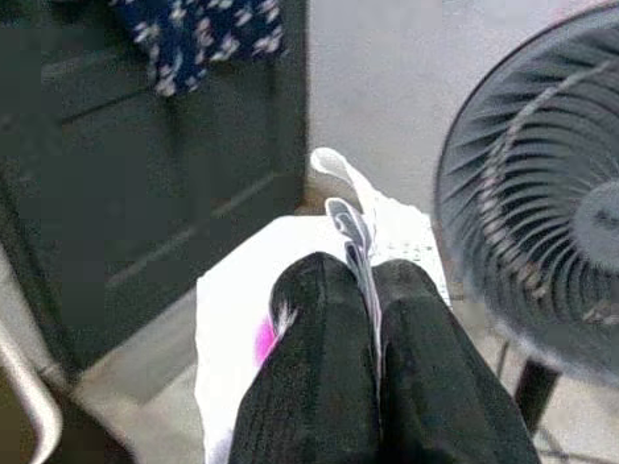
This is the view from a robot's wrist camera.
Input: How far does point (515, 50) lie from the point of view of this shot in millimetres?
Output: Approx. 347mm.
Input: quick check: point (591, 168) or point (494, 257) closer to cam?
Output: Point (591, 168).
Input: Out of point (441, 301) and point (135, 394), which is closer in?
Output: Point (441, 301).
Input: Quick one: depth of point (577, 182) in millimetres?
Output: Approx. 346mm.
Input: What distance is point (67, 355) from the camera at in millimetres?
Output: Approx. 1005mm.
Input: Measure how far point (135, 394) and point (494, 257) are from each other. In millimetres, please.
Output: Approx. 814mm.
